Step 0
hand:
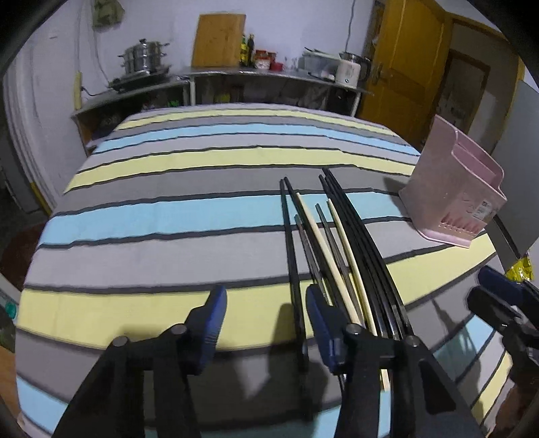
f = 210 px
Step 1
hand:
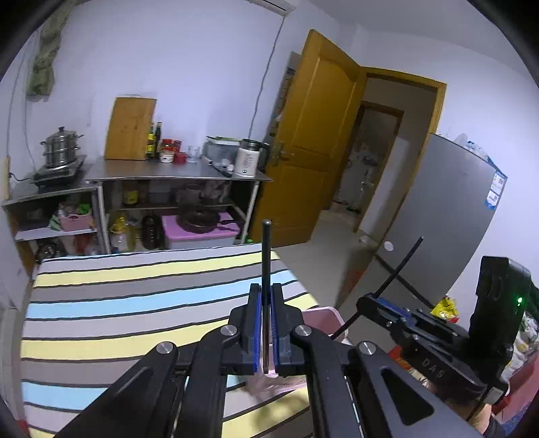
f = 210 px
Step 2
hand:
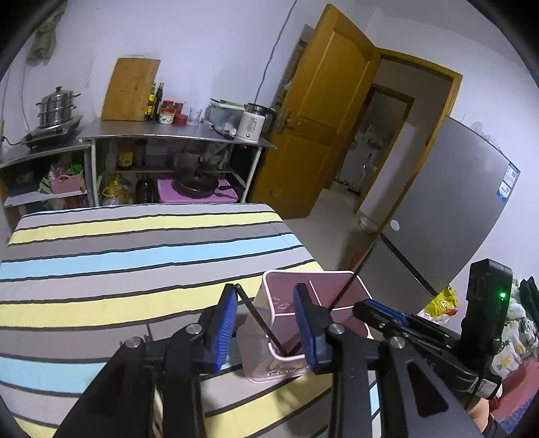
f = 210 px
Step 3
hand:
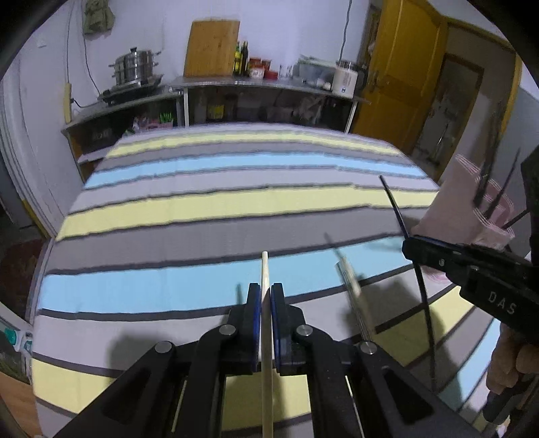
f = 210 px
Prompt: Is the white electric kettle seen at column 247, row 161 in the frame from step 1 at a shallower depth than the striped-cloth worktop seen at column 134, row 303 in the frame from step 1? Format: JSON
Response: {"estimate": false}

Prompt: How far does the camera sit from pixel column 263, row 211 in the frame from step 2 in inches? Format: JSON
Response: {"estimate_in": 24}

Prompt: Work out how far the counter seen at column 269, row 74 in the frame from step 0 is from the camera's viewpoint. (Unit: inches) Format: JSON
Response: {"estimate_in": 33}

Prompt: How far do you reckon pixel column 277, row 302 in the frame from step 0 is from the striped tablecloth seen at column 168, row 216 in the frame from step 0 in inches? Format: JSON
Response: {"estimate_in": 5}

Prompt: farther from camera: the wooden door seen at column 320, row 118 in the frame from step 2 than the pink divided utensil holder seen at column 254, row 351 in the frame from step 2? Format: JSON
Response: {"estimate": true}

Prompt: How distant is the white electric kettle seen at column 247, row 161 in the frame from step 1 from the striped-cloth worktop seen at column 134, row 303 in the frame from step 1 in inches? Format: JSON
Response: {"estimate_in": 42}

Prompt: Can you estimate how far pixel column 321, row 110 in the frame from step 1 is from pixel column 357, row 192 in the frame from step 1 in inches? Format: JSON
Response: {"estimate_in": 109}

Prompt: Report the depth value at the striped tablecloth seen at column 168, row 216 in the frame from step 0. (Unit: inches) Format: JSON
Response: {"estimate_in": 7}

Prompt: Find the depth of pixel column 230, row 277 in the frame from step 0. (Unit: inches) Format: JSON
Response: {"estimate_in": 6}

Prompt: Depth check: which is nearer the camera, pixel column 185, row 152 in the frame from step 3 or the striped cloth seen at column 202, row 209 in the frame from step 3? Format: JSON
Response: {"estimate": "striped cloth seen at column 202, row 209 in the frame from step 3"}

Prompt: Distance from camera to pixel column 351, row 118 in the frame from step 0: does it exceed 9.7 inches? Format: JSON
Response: {"estimate": true}

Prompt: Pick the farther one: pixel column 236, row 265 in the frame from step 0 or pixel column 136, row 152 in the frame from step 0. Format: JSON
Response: {"estimate": "pixel column 136, row 152 in the frame from step 0"}

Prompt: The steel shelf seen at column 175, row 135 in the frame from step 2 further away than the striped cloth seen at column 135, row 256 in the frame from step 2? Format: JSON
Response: {"estimate": true}

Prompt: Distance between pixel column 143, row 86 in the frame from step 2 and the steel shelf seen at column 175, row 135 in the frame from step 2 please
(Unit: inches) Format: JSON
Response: {"estimate_in": 20}

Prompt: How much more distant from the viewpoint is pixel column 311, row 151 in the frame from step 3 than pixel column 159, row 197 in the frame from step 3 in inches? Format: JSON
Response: {"estimate_in": 5}

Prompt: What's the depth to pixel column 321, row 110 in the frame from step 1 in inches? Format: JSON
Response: {"estimate_in": 54}

